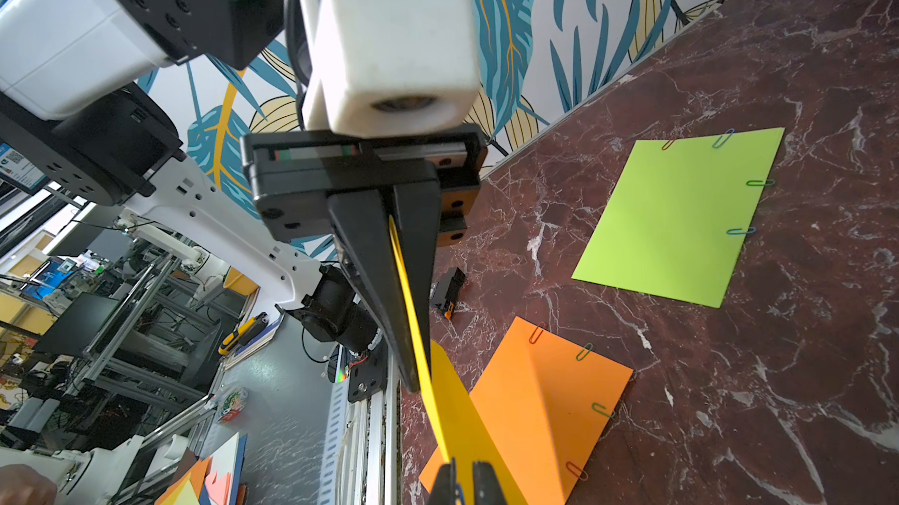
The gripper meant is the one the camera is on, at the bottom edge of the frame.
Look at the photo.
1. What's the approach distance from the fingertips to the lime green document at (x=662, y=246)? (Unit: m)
0.284 metres.
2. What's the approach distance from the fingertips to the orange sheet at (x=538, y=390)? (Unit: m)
0.213 metres.
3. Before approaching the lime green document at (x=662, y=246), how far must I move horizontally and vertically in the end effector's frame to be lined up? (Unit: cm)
21.4 centimetres to the right, then 3.9 centimetres down.
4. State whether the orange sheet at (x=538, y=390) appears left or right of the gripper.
Right.
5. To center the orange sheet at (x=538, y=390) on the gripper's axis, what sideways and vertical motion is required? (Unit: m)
0.079 metres to the right, then 0.163 metres down.
